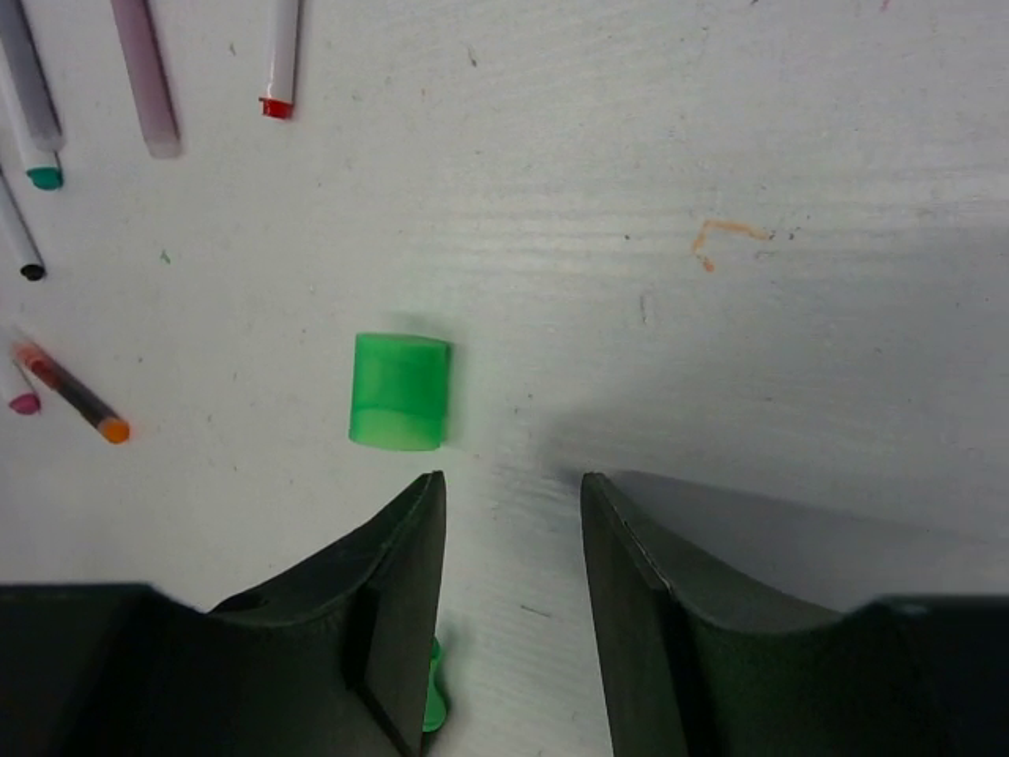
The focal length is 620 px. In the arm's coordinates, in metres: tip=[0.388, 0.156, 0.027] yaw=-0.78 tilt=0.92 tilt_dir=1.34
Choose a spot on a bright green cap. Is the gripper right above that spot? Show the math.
Bright green cap: pixel (48, 180)
Spot straight below the gripper: (544, 450)
Error right in the image: about -0.272 m
Error up in the image: about 0.098 m
Image right, in the arm's axes = (cos(yaw), sin(yaw)) = (cos(-0.78), sin(-0.78)) = (0.711, -0.703)
Image up, in the arm's axes = (-sin(yaw), cos(yaw)) = (0.703, 0.711)
Move = error right * image right + error up * image up = -0.272 * (0.711, -0.703) + 0.098 * (0.703, 0.711) = (-0.124, 0.261) m
Target = tip + move = (0.388, 0.156) + (-0.124, 0.261) = (0.264, 0.417) m
Length of the move = sqrt((-0.124)^2 + 0.261^2) = 0.289 m
Lined up (within 0.02 m)? 0.289 >= 0.02, so no
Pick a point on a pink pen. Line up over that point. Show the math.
Pink pen: pixel (137, 40)
Spot straight below the gripper: (544, 450)
Error right in the image: about -0.173 m
Error up in the image: about 0.138 m
Image right, in the arm's axes = (cos(yaw), sin(yaw)) = (cos(-0.78), sin(-0.78)) = (0.711, -0.703)
Image up, in the arm's axes = (-sin(yaw), cos(yaw)) = (0.703, 0.711)
Move = error right * image right + error up * image up = -0.173 * (0.711, -0.703) + 0.138 * (0.703, 0.711) = (-0.026, 0.220) m
Target = tip + move = (0.388, 0.156) + (-0.026, 0.220) = (0.362, 0.376) m
Length of the move = sqrt((-0.026)^2 + 0.220^2) = 0.222 m
Already lined up (within 0.02 m)? 0.222 >= 0.02, so no
